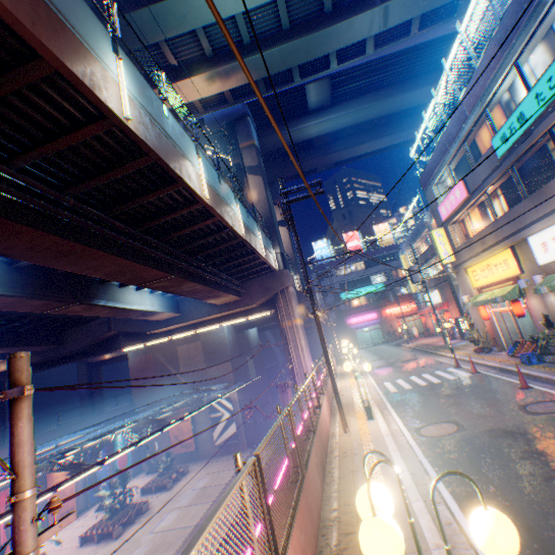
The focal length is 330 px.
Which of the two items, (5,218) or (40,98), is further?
(5,218)

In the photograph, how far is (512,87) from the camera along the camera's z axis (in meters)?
12.8

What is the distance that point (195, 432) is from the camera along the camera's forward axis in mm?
36407

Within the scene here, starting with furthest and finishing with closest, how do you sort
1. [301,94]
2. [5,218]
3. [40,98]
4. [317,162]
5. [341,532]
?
[317,162]
[301,94]
[5,218]
[40,98]
[341,532]

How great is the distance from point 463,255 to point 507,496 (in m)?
17.1

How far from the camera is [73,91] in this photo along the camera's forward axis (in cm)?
697

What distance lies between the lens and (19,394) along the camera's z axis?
342cm

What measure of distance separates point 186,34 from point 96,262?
18346mm

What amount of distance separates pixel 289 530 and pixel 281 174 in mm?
40931

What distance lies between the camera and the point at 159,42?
19.8 m

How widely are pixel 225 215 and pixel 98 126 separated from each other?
7579mm

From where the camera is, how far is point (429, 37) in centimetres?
2773

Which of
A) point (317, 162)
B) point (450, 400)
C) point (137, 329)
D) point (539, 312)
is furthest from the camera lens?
point (317, 162)

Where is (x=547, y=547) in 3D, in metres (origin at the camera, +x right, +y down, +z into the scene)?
(3.83, 3.81, 4.81)

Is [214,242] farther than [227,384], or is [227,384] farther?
[227,384]

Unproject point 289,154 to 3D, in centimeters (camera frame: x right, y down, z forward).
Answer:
(13, -134, 345)

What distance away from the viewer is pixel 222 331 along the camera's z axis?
123ft

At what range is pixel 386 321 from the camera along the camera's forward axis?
5609 centimetres

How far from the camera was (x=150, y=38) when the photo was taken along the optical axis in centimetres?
1938

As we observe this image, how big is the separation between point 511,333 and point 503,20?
644 inches

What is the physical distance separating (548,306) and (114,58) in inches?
728

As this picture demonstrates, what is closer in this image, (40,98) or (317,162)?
(40,98)

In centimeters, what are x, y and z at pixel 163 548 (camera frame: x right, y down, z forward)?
(-652, 1540, 1954)
